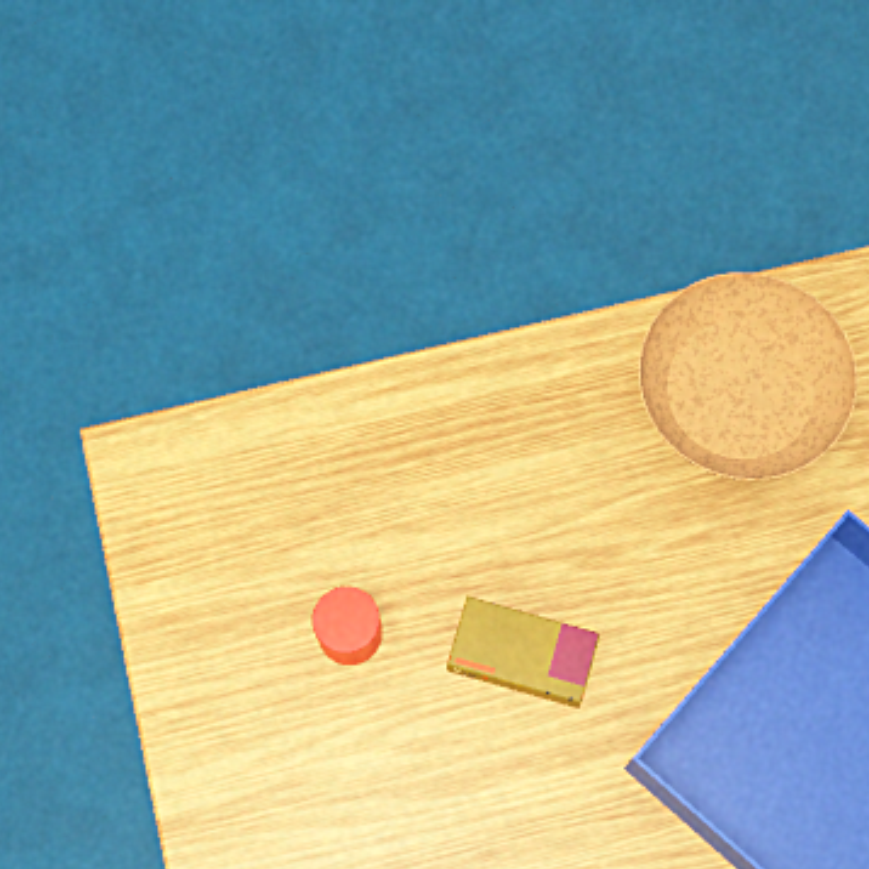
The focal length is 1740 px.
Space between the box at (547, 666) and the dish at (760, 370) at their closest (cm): 10
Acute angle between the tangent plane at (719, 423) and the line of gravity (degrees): 90
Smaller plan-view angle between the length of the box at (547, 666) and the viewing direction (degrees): 72
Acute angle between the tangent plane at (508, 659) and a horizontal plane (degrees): 0
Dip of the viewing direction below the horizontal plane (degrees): 73
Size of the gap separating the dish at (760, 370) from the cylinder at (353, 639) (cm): 17
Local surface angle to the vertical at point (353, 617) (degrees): 90
